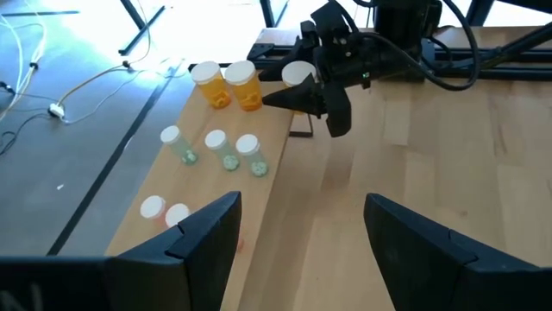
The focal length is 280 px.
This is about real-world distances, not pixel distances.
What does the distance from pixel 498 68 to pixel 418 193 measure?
1.117 feet

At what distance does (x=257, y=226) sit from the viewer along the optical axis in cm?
34.6

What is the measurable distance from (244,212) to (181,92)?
1827 mm

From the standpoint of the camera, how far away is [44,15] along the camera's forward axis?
323.7 centimetres

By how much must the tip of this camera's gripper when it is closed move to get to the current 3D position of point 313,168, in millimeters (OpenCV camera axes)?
(59, 0, 438)

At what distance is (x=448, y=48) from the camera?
598mm

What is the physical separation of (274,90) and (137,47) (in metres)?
2.555

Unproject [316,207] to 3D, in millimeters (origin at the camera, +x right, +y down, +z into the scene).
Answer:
(69, 88, 499)

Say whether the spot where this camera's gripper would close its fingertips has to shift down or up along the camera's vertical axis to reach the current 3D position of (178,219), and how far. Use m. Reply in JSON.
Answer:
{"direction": "down", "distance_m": 0.047}

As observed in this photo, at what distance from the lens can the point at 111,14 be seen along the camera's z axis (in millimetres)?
2954

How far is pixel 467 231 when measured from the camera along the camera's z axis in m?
0.423

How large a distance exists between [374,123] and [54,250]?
1.711m

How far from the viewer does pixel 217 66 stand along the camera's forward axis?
0.434m

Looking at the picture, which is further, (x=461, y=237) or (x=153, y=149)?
(x=153, y=149)

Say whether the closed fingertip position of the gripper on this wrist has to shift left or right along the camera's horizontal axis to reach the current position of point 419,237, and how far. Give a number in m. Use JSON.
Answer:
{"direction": "right", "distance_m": 0.026}

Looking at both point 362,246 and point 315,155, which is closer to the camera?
point 362,246

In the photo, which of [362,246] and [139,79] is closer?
[362,246]

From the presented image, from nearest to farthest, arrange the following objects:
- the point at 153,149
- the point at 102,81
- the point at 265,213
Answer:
1. the point at 265,213
2. the point at 153,149
3. the point at 102,81

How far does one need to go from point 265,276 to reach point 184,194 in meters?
0.187

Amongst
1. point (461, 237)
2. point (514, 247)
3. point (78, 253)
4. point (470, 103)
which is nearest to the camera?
point (461, 237)

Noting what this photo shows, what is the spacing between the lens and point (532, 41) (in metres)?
0.488

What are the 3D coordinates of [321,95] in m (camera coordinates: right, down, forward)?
(0.055, -0.080, 0.356)

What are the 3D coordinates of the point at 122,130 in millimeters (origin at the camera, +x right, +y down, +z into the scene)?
(-1058, -185, 1880)

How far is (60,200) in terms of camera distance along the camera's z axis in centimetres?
164.3

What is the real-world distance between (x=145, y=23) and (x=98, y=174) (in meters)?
1.664

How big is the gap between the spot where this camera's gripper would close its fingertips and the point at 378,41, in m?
0.305

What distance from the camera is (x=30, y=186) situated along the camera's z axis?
1759 mm
